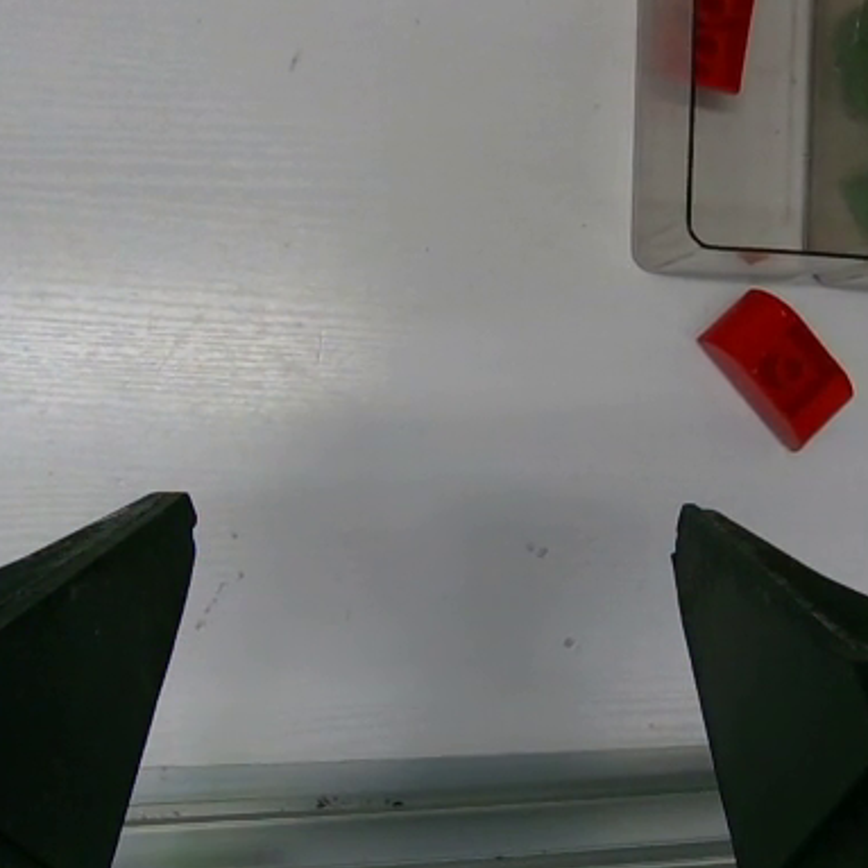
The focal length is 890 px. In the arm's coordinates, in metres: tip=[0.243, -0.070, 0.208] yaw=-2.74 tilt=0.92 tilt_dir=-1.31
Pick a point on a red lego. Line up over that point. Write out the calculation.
Red lego: pixel (760, 343)
Spot straight below the gripper: (360, 475)
Gap right in the picture ≈ 0.153 m
Gap up in the picture ≈ 0.053 m
Picture right, in the arm's axes = (cos(yaw), sin(yaw)) = (cos(-2.74), sin(-2.74)) = (-0.920, -0.391)
Picture up, in the arm's axes = (-sin(yaw), cos(yaw)) = (0.391, -0.920)
Move = gap right × picture right + gap up × picture up = 0.153 × (-0.920, -0.391) + 0.053 × (0.391, -0.920) = (-0.120, -0.109) m
New position = tip + move = (0.243, -0.070) + (-0.120, -0.109) = (0.123, -0.179) m
Length of the move = √((-0.120)² + (-0.109)²) = 0.162 m
Lined up to begin with (within 0.02 m)? 0.162 ≥ 0.02, so no
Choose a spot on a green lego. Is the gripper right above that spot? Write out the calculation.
Green lego: pixel (864, 39)
Spot straight below the gripper: (360, 475)
Gap right in the picture ≈ 0.200 m
Gap up in the picture ≈ 0.178 m
Picture right, in the arm's axes = (cos(yaw), sin(yaw)) = (cos(-2.74), sin(-2.74)) = (-0.920, -0.391)
Picture up, in the arm's axes = (-sin(yaw), cos(yaw)) = (0.391, -0.920)
Move = gap right × picture right + gap up × picture up = 0.200 × (-0.920, -0.391) + 0.178 × (0.391, -0.920) = (-0.114, -0.242) m
New position = tip + move = (0.243, -0.070) + (-0.114, -0.242) = (0.129, -0.312) m
Length of the move = √((-0.114)² + (-0.242)²) = 0.268 m
Lined up (within 0.02 m)? 0.268 ≥ 0.02, so no
